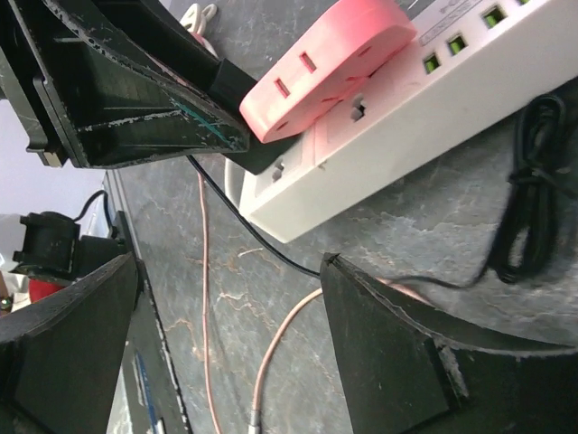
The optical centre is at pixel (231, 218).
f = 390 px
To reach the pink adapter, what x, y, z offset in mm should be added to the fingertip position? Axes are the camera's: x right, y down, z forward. 43, -75, -28
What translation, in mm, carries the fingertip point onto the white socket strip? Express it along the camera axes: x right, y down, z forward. 98, -72, -25
